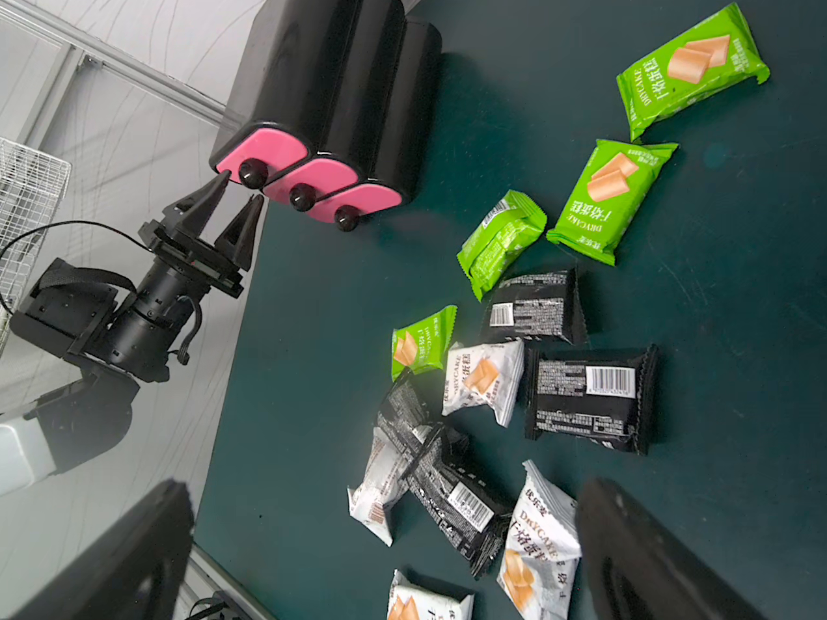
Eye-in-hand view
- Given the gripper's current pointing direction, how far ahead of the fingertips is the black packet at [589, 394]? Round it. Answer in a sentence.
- The along-axis distance from the fingertips to the black packet at [589, 394] works out to 14 centimeters.
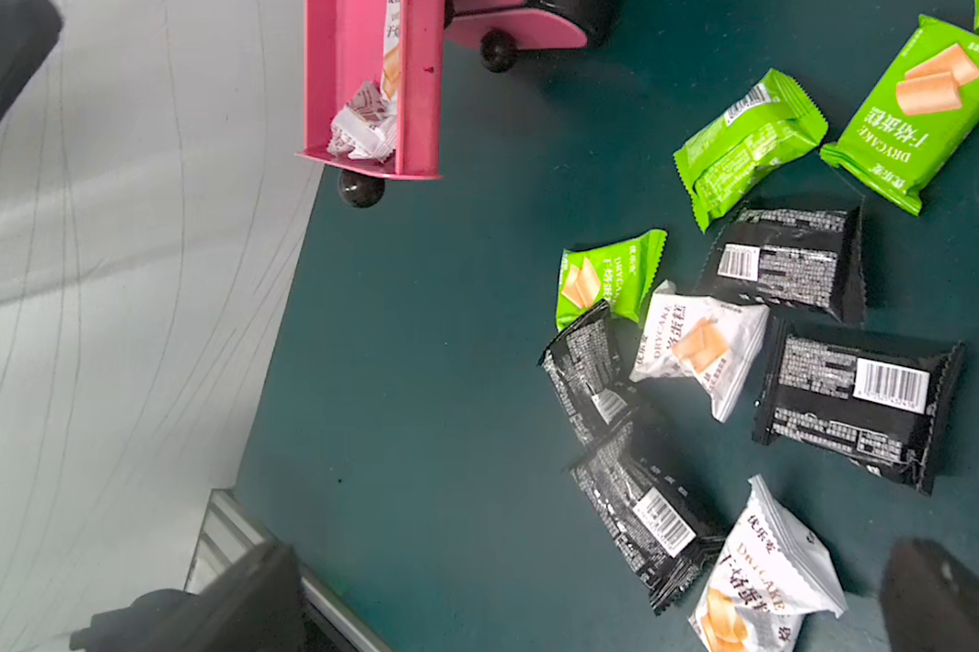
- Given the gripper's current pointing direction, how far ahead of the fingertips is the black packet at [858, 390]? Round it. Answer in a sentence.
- The along-axis distance from the fingertips to the black packet at [858, 390] works out to 14 centimeters.
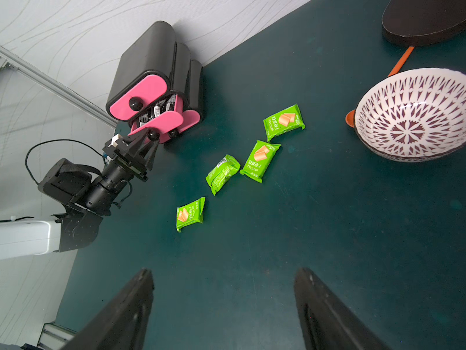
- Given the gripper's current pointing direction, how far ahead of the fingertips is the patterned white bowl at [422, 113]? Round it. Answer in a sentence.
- The along-axis distance from the fingertips to the patterned white bowl at [422, 113] works out to 20 centimeters.
